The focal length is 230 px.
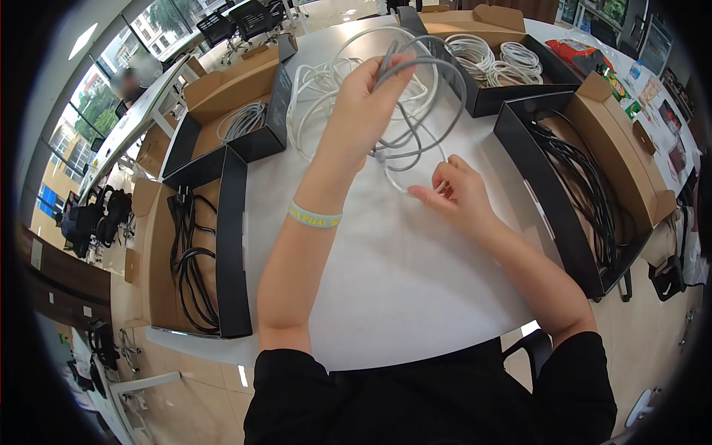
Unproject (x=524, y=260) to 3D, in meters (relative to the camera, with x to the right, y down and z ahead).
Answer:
(0.191, 0.067, 0.225)

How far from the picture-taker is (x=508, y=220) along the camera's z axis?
0.998 feet

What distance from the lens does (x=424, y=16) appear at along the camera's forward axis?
53.1 cm

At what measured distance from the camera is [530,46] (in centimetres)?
38.4

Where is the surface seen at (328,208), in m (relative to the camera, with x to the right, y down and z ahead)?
(-0.033, 0.002, 0.194)

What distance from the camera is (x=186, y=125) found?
1.510ft

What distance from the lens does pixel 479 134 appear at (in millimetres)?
370

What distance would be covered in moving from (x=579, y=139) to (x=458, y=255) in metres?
0.369

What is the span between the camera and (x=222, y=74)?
1.982 ft

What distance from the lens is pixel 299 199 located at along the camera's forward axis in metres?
0.189

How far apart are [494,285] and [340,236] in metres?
0.236

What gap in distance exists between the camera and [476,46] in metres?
0.394

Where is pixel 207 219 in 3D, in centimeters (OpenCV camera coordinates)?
(-32.2, 2.7, 37.7)

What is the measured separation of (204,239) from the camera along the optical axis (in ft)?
1.187

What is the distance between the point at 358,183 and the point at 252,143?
0.267 m
